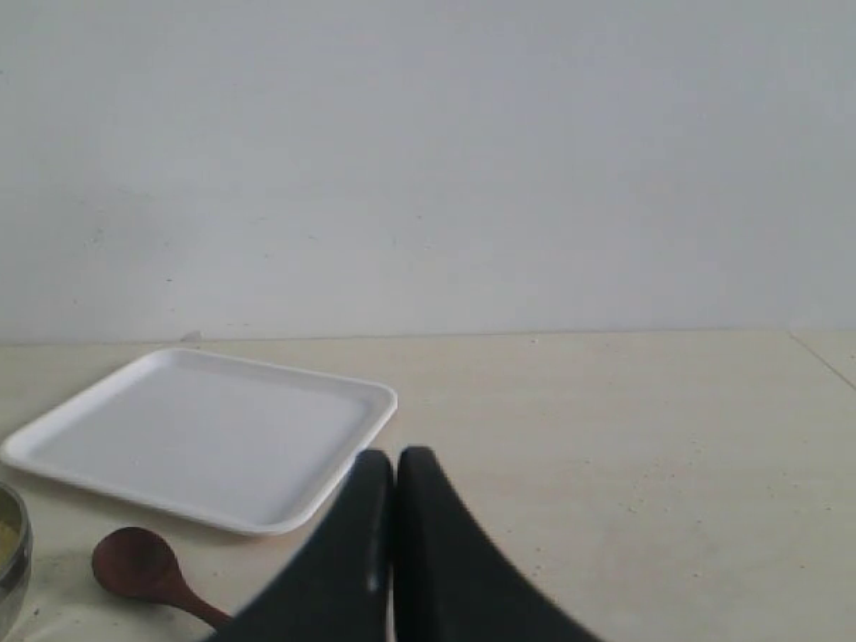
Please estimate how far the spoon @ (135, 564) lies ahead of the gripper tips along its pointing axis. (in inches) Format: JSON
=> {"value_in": 9.0}
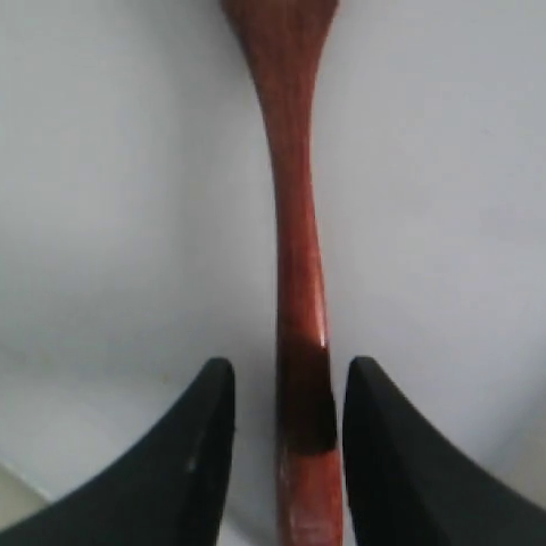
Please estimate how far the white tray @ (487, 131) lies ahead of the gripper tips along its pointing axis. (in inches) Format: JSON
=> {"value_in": 1.0}
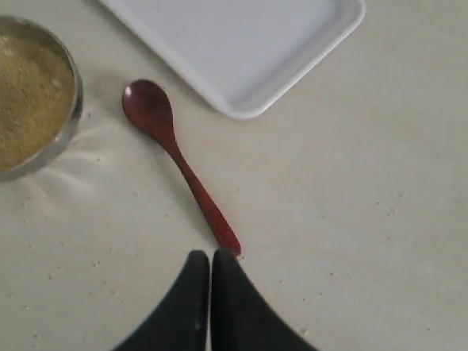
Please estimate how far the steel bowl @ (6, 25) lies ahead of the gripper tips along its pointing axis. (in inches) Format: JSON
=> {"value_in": 9.4}
